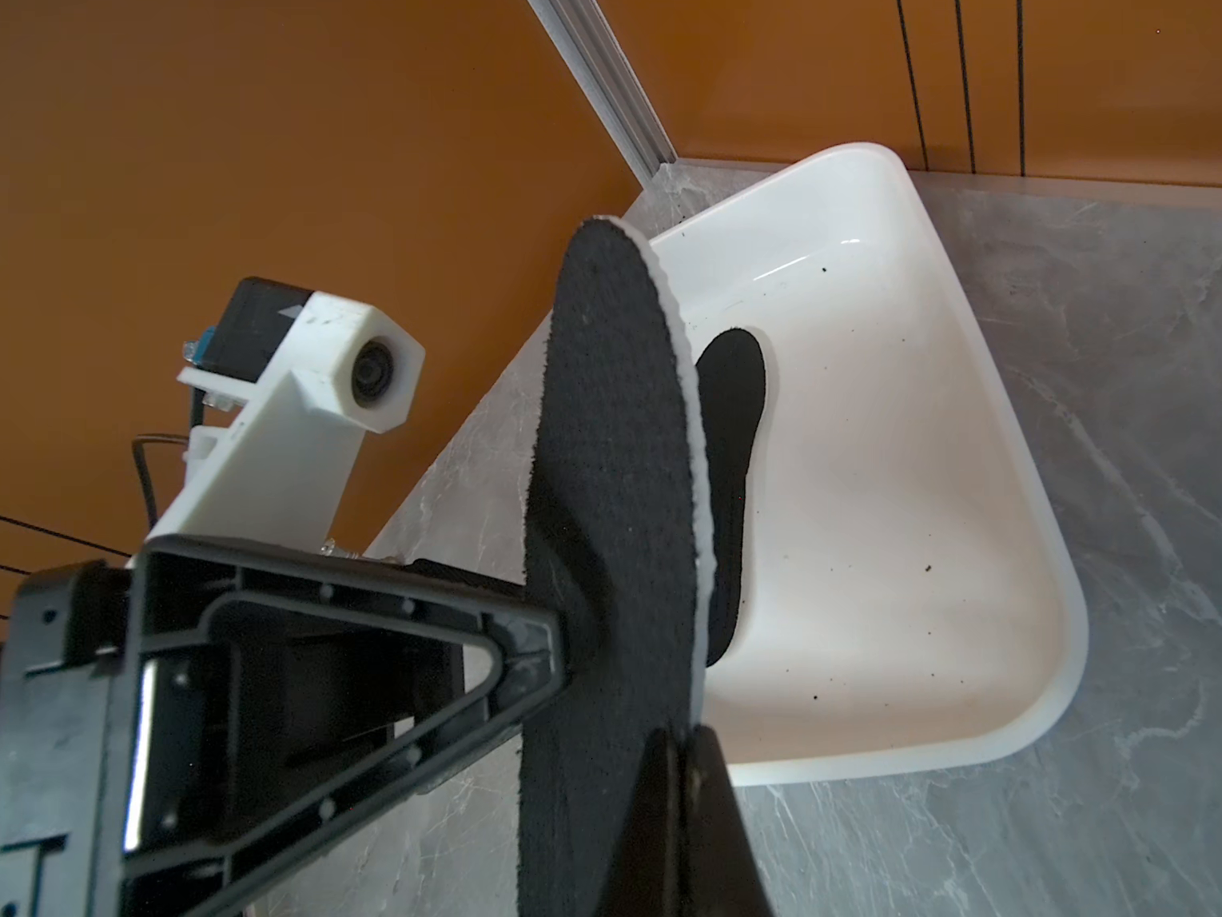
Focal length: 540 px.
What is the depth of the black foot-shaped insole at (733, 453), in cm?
39.1
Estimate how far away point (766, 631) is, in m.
0.311
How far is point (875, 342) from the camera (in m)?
0.367
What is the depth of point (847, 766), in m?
0.203
